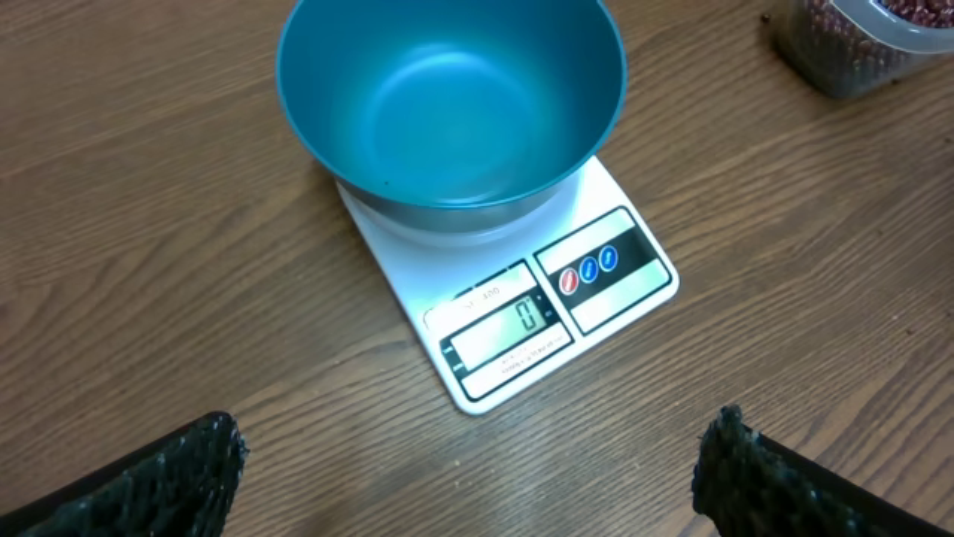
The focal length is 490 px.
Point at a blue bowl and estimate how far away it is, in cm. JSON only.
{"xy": [452, 96], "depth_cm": 29.6}
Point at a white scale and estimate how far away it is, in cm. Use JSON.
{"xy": [517, 291], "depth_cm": 27.5}
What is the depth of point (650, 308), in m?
0.28
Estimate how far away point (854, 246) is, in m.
0.32
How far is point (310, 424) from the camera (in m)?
0.26
